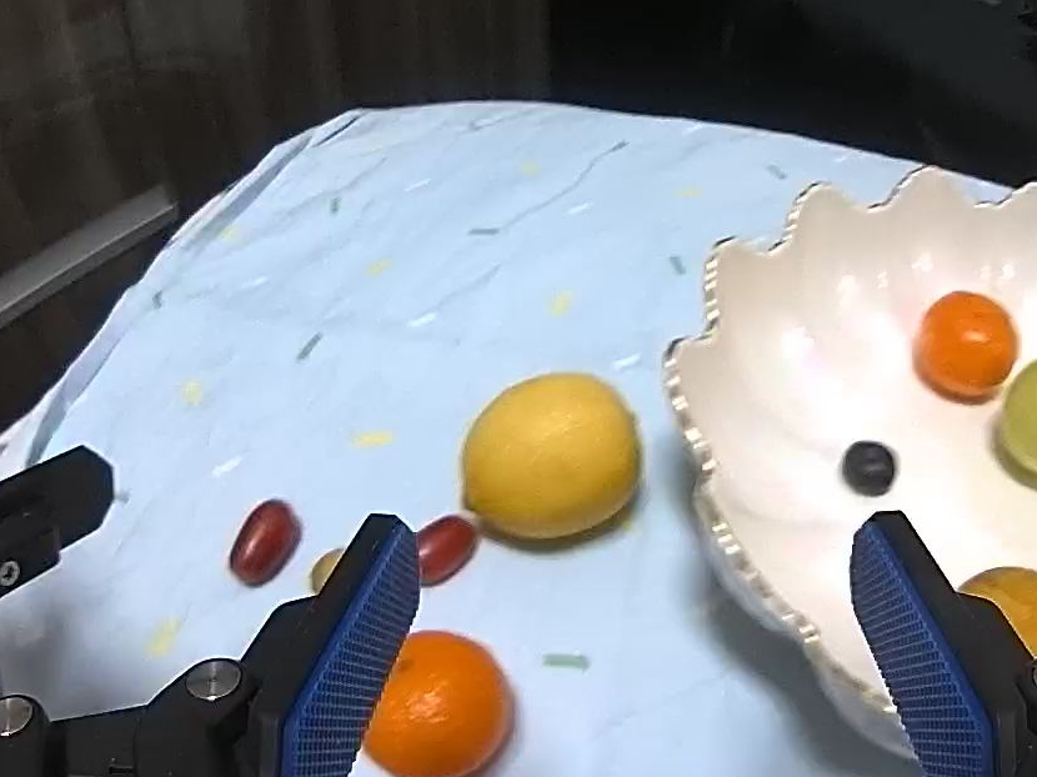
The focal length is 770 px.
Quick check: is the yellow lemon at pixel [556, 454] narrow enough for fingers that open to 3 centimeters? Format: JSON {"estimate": false}
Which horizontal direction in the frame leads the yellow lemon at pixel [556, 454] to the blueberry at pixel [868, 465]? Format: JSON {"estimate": "right"}
